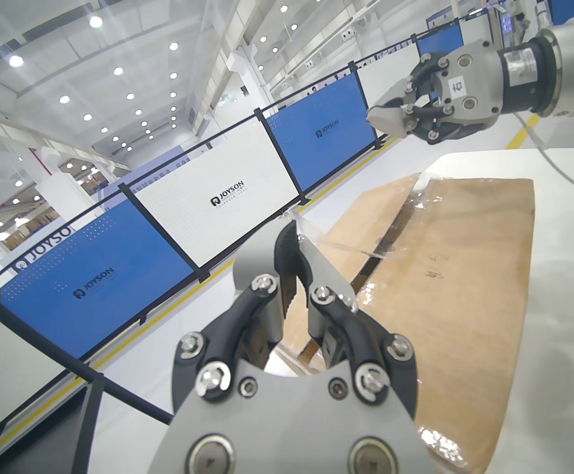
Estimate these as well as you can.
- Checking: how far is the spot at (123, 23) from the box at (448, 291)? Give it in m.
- Approx. 7.84 m.
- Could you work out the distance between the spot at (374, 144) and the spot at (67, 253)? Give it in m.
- Approx. 3.65 m.
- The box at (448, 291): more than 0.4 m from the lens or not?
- No.
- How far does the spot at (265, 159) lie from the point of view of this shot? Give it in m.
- Approx. 2.37 m.
